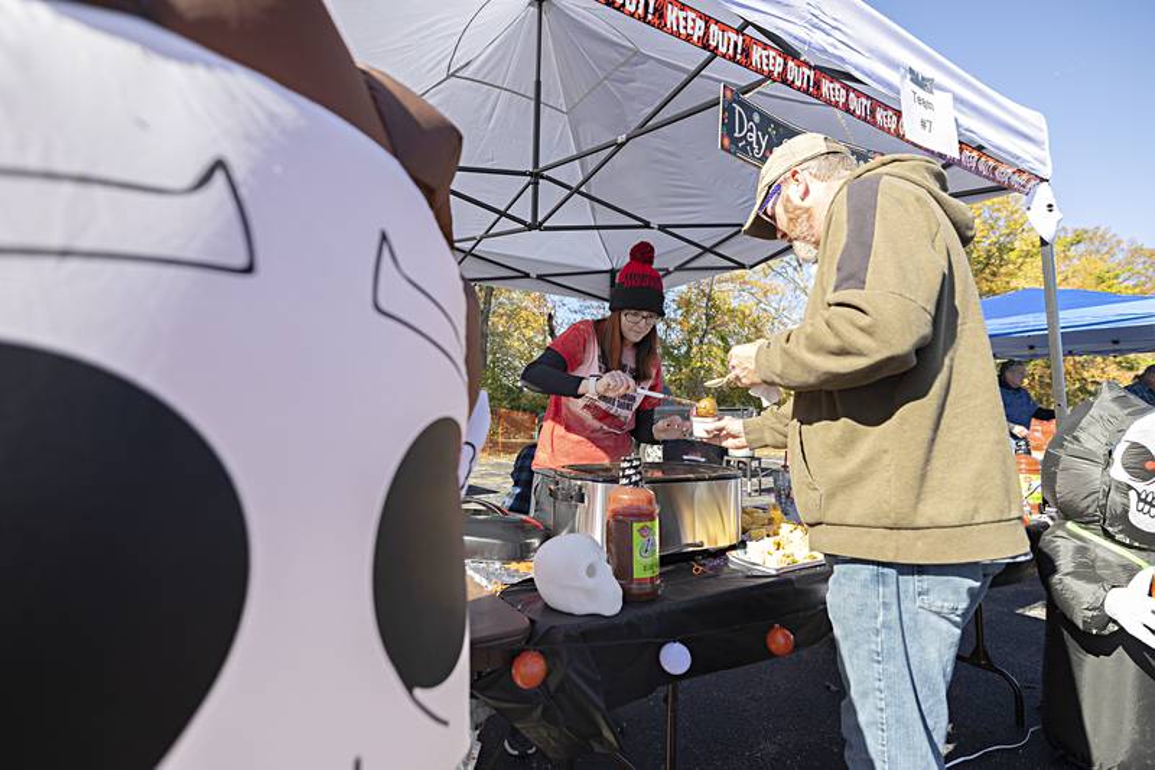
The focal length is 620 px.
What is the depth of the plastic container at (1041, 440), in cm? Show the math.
Edges: (1053, 419), (1034, 457)
Actual size ≈ 22.0 cm
Size in pixels = √((1053 − 1034)² + (457 − 419)²) = 42 px
Depth = focal length × actual size ÷ size in pixels = 620 × 22.0 ÷ 42 = 324.8 cm
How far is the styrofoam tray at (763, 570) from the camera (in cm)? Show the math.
Edges: (726, 555), (825, 565)
Actual size ≈ 26.0 cm
Size in pixels = √((825 − 726)² + (565 − 555)²) = 100 px
Depth = focal length × actual size ÷ size in pixels = 620 × 26.0 ÷ 100 = 161.2 cm
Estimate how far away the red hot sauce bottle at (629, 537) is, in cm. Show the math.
Edges: (629, 456), (634, 601)
Actual size ≈ 32.5 cm
Size in pixels = √((634 − 629)² + (601 − 456)²) = 145 px
Depth = focal length × actual size ÷ size in pixels = 620 × 32.5 ÷ 145 = 139.0 cm
